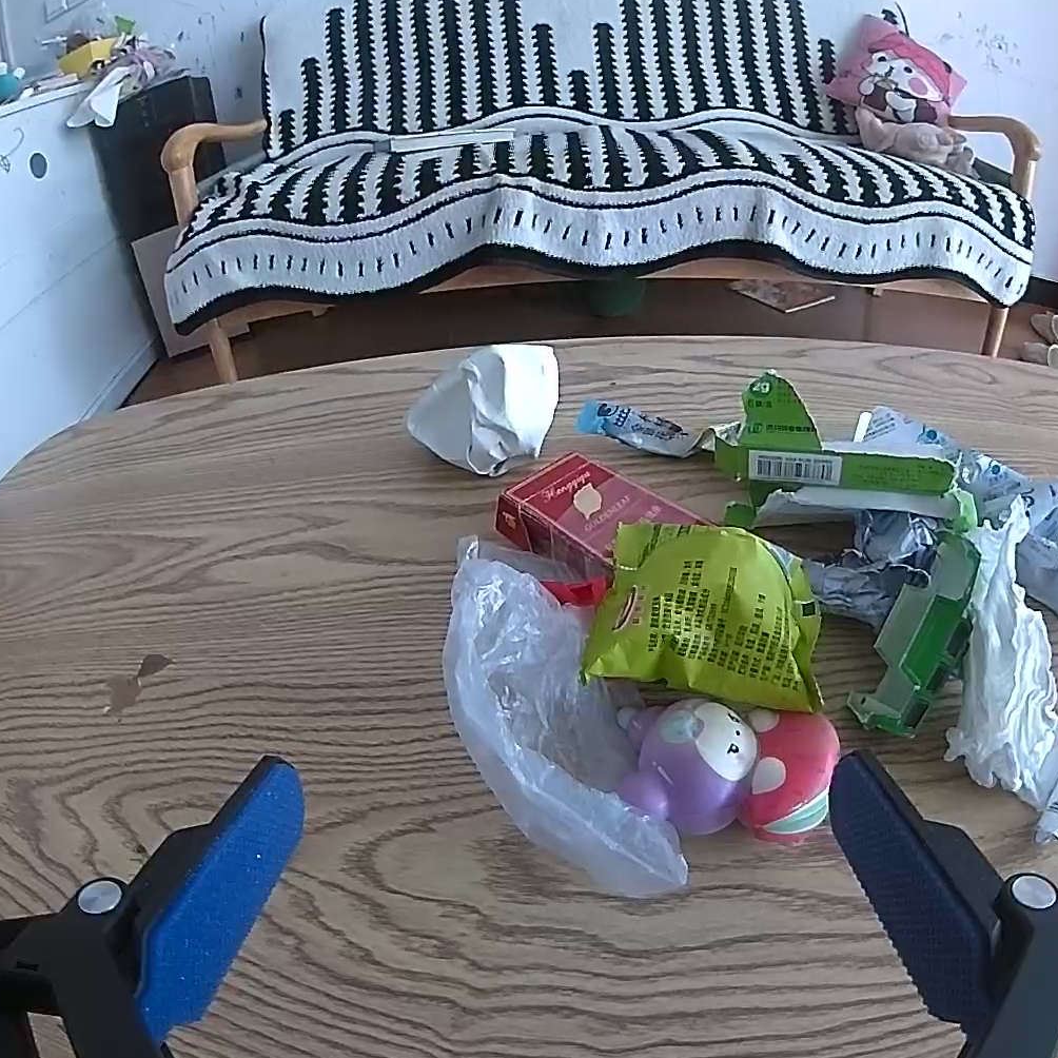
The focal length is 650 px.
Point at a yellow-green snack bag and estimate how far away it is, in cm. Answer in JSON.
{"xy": [705, 609], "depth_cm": 21.1}
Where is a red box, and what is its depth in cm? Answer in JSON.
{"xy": [565, 514], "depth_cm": 28.8}
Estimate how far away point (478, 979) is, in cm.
17.9
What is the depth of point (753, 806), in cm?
17.7
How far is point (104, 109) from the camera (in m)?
0.886
